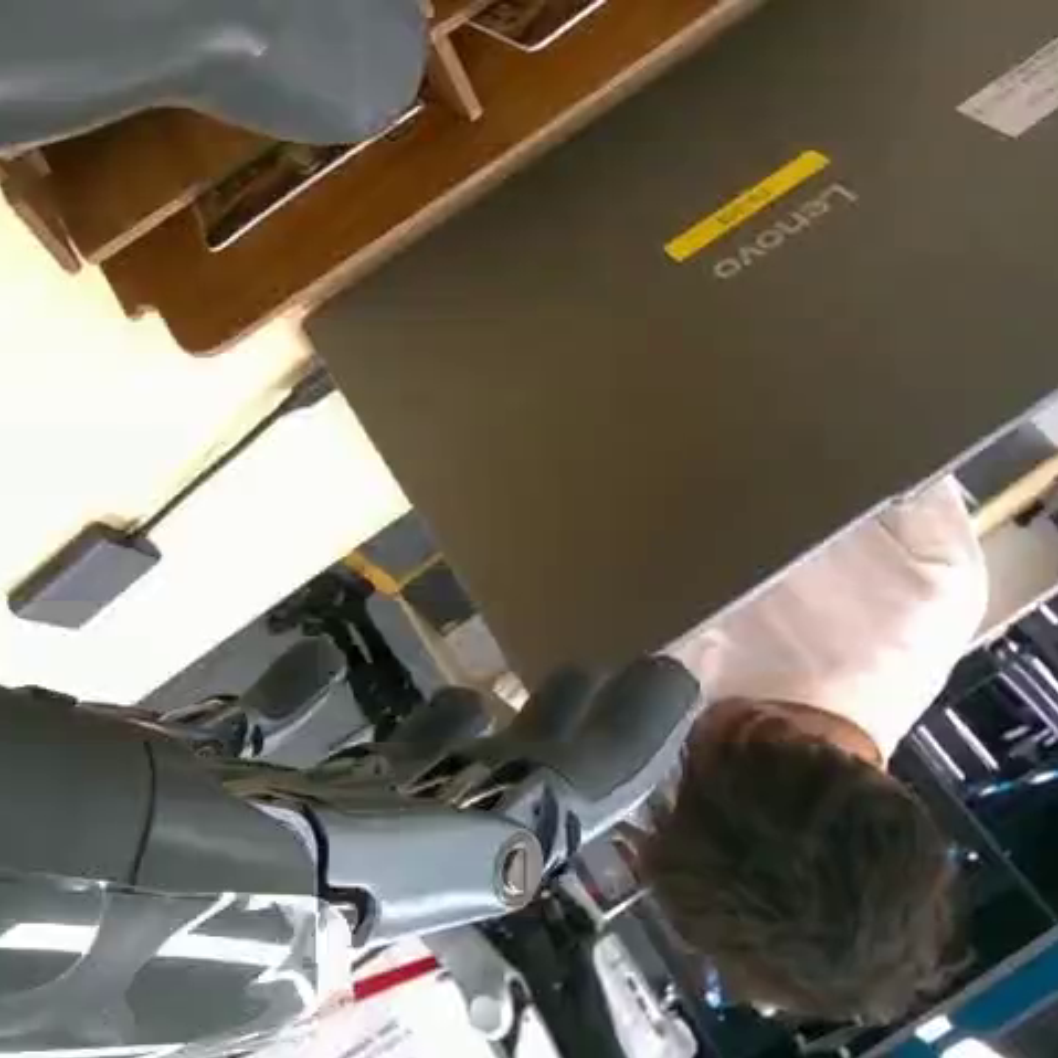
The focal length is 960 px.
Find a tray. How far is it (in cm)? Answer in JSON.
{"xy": [248, 221], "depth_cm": 20.8}
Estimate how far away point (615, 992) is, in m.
1.797
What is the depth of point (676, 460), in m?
0.327
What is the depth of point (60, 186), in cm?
23.2
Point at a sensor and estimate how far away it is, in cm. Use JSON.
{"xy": [89, 575], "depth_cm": 51.3}
